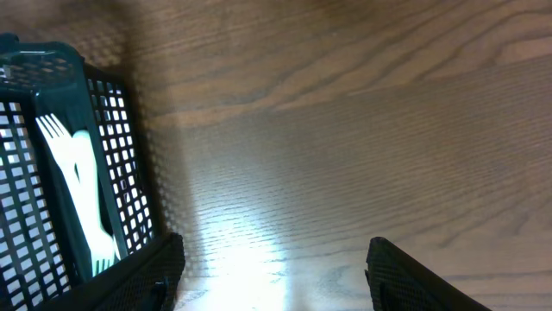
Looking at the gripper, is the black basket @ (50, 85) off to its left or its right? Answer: For the black basket @ (50, 85), it's left.
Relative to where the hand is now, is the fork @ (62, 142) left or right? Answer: Left!
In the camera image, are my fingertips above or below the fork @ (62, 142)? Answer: The fingertips appear below the fork @ (62, 142) in the camera image.
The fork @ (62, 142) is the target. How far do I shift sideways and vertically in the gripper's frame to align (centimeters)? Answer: Go 22 centimeters to the left and 4 centimeters down.
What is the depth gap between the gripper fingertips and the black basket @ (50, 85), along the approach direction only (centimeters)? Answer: About 21 centimeters along the axis.
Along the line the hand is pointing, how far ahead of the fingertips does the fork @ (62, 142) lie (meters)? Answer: It's 0.19 meters.
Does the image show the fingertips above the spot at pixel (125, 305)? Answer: Yes.
